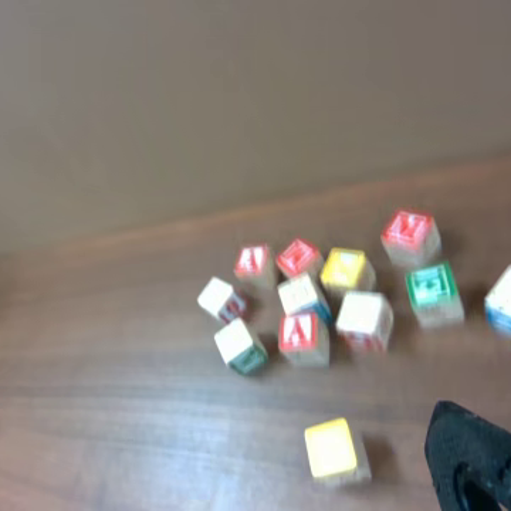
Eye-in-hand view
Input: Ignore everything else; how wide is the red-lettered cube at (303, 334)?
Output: Roughly 3.8 centimetres.
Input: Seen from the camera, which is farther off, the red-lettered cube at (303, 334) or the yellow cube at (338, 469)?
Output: The red-lettered cube is deeper.
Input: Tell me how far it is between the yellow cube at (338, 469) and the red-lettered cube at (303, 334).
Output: Approximately 10.2 centimetres.
